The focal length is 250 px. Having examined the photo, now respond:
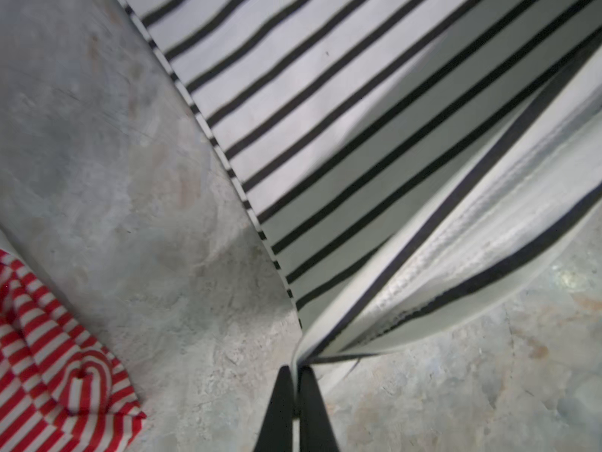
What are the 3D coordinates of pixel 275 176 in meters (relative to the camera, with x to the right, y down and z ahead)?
(-0.015, -0.026, 0.146)

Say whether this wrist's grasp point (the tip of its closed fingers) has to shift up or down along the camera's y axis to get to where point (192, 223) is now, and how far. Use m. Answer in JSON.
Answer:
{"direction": "up", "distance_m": 0.054}

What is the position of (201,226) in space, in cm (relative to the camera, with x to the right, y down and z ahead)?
(-5.8, 0.0, 14.5)

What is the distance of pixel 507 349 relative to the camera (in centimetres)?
16.3

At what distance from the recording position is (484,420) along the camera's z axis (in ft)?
0.547

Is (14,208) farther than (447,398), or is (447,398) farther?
(447,398)

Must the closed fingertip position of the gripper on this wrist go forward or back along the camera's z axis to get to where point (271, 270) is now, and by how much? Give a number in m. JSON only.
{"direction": "forward", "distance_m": 0.057}

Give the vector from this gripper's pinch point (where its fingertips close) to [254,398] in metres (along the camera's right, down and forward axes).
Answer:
(-0.025, 0.048, 0.063)

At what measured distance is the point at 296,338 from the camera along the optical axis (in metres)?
0.154

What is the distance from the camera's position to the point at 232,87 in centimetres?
14.0

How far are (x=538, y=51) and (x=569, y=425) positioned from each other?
8.61 inches

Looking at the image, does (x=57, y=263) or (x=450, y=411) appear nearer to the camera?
(x=57, y=263)

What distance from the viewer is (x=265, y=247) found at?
14.9cm

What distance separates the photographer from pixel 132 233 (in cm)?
14.3

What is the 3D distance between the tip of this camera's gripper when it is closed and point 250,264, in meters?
0.069

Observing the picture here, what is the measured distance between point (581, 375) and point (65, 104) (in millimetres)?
346

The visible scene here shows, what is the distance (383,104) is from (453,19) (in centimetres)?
5.6

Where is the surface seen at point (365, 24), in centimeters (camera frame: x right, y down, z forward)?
(3.5, -10.3, 14.2)

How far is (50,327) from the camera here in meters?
0.128

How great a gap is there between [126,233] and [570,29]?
27.3 centimetres

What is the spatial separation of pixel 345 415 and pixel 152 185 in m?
0.176

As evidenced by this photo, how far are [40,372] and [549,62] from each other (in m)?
0.313

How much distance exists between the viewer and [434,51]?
0.145 metres

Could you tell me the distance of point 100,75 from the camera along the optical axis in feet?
0.445

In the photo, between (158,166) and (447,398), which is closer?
(158,166)
